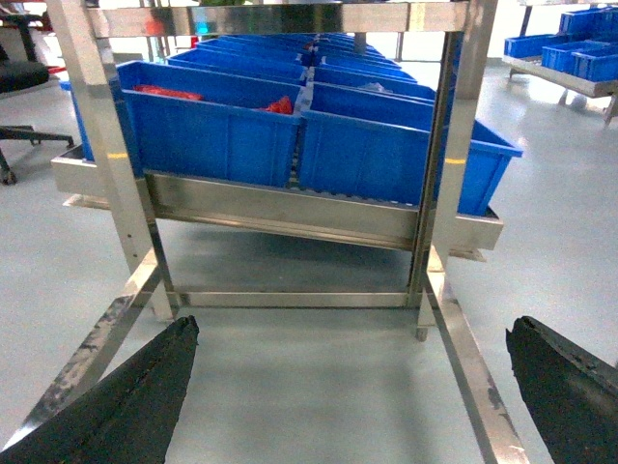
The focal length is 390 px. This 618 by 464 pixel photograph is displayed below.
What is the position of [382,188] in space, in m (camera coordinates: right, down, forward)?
(0.152, -0.120, 0.875)

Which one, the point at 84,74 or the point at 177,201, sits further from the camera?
the point at 177,201

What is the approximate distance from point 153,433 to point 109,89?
669 millimetres

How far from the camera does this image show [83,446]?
63mm

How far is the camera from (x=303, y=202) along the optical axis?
0.836m

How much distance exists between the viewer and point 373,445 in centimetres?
67.2

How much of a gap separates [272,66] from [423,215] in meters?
0.952

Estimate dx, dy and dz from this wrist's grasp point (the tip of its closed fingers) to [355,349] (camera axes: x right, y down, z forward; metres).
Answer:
(0.080, 0.217, 0.754)

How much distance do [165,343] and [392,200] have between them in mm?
841

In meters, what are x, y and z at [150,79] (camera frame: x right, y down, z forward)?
(-0.455, -0.445, 1.057)

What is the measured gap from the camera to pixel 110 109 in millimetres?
628

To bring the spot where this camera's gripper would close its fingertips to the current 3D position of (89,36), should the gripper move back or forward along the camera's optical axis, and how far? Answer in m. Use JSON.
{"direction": "forward", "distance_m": 0.469}

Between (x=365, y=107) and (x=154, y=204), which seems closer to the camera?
(x=154, y=204)

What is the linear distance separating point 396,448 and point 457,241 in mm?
448

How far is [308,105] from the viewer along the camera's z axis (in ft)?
2.705

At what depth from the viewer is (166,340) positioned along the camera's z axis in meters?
0.089

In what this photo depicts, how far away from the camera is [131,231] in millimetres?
747

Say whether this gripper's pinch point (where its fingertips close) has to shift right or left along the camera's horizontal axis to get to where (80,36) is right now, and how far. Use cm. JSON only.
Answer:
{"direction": "left", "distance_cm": 35.8}

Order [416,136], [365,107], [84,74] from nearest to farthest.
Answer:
[84,74] < [416,136] < [365,107]

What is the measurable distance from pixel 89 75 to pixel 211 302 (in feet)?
1.698

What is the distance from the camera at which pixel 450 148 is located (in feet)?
2.142

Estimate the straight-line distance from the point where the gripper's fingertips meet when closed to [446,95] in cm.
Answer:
63.7

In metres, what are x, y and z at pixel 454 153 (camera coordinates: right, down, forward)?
(0.237, -0.150, 0.658)

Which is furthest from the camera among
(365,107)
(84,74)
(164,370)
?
(365,107)

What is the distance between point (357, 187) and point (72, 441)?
2.741 ft

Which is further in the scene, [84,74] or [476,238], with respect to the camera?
[476,238]

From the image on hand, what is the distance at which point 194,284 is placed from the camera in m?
1.046
